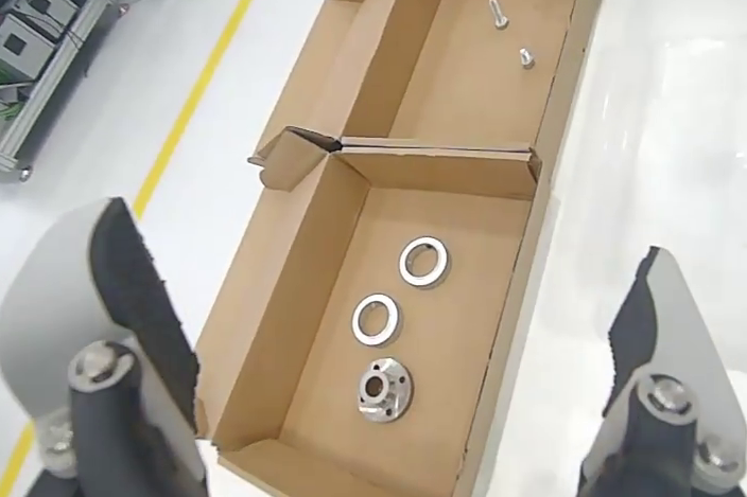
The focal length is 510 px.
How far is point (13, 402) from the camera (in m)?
1.896
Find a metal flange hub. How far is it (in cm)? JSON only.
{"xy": [381, 390], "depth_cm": 46.6}
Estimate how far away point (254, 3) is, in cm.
225.3
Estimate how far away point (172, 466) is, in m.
0.072
